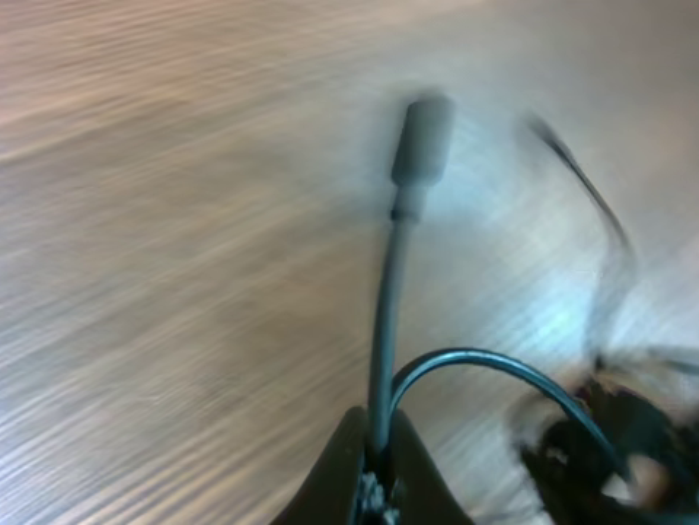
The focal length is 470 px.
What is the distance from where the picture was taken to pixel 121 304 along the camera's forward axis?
0.188m

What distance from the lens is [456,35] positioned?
0.869 ft

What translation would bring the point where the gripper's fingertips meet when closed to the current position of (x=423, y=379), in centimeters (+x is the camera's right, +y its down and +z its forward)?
(3.3, 2.7, 14.7)

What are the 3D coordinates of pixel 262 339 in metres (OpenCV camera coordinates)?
(-0.037, 0.033, 0.209)

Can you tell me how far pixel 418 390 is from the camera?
0.241m

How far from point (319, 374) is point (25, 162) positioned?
0.142m

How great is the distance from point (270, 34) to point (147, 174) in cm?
8.6

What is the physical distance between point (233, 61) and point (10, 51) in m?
0.080

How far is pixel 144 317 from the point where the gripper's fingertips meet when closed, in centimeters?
12.9

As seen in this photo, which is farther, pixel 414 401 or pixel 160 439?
pixel 414 401

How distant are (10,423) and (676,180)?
430 millimetres

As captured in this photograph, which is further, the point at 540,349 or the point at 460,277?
the point at 540,349

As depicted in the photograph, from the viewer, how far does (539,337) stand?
0.914ft

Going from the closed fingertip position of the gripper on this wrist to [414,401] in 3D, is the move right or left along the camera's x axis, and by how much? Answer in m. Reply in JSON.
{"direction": "right", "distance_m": 0.028}

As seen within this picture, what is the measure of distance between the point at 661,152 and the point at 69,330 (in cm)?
39.3

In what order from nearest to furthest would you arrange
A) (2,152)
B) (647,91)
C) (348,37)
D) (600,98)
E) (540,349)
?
(2,152)
(348,37)
(540,349)
(600,98)
(647,91)

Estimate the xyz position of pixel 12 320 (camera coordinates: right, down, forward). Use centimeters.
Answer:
(-11.8, 2.0, 17.3)

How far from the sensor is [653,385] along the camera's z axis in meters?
0.321

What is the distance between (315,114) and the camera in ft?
0.741

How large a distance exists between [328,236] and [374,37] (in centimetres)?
10.8

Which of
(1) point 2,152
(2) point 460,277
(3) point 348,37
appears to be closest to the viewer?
(1) point 2,152

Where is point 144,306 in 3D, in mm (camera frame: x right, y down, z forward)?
(-80, 17, 191)

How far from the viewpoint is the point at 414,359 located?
9.41 inches

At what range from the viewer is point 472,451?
0.253 meters

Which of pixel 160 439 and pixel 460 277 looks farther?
pixel 460 277

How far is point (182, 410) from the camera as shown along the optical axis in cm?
19.4

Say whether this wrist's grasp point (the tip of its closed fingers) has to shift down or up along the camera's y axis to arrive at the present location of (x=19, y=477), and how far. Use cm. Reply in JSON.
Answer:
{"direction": "down", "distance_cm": 4.1}
